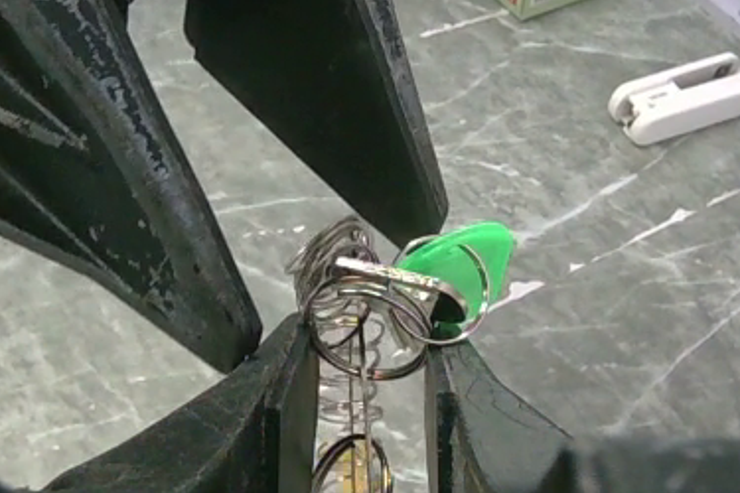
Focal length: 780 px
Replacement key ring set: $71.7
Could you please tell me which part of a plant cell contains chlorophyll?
Chlorophyll is found in the chloroplasts.
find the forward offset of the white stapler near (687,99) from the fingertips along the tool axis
Something like 31.4 cm.
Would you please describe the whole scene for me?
Dark, worn gripper fingers surround a bunch of metal rings with a coiled spring and a colourful plastic piece. Beneath them is a grey surface with pale, marble-like veins. A white object lies off to the right, and part of another item shows at the top edge.
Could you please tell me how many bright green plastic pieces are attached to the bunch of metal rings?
There is one bright green plastic piece.
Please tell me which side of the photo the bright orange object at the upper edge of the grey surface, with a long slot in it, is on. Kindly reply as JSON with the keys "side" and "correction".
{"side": "right", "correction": "The slotted object is white, not bright orange."}
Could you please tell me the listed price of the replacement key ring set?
The replacement key ring set is listed at $71.7.
